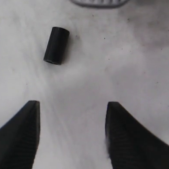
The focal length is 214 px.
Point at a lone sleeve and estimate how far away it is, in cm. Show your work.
Location: (56, 44)
Edges: (52, 63), (61, 28)
Span in the image = √((61 − 52)² + (63 − 28)²) = 36 px
Physical span ≈ 3.5 cm
Depth = focal length × physical span / span in the image = 214 × 3.5 / 36 = 20.8 cm
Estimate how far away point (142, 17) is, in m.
0.219
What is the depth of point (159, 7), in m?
0.221
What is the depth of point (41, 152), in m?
0.200
